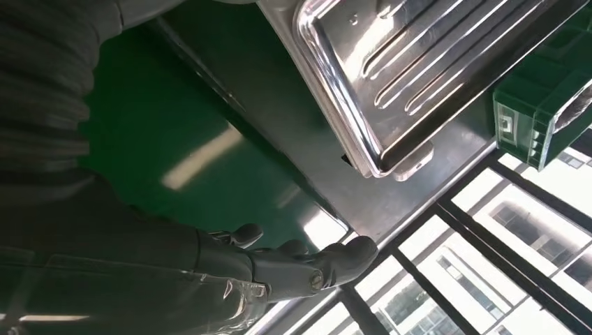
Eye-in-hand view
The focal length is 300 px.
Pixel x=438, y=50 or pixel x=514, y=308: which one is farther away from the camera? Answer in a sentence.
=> Measured from the camera, the farther of pixel x=438, y=50 and pixel x=514, y=308 is pixel x=514, y=308.
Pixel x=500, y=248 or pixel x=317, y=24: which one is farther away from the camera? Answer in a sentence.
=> Measured from the camera, the farther of pixel x=500, y=248 and pixel x=317, y=24 is pixel x=500, y=248.
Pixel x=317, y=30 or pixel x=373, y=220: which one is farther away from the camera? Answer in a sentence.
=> Measured from the camera, the farther of pixel x=317, y=30 and pixel x=373, y=220 is pixel x=373, y=220.
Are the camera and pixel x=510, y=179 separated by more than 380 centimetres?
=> nope
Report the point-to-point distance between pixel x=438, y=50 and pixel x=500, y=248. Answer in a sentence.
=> In the real scene, pixel x=438, y=50 and pixel x=500, y=248 are separated by 223.5 centimetres, point to point.
